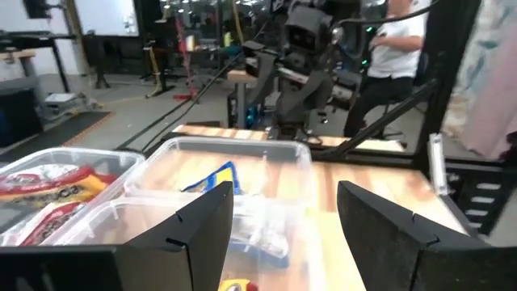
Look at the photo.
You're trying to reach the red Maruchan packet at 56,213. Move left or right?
Left, no doubt.
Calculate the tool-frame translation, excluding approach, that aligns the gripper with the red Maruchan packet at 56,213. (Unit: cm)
You'd move 25.0 cm to the left and 12.1 cm down.
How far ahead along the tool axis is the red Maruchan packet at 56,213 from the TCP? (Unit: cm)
About 16.1 cm along the axis.
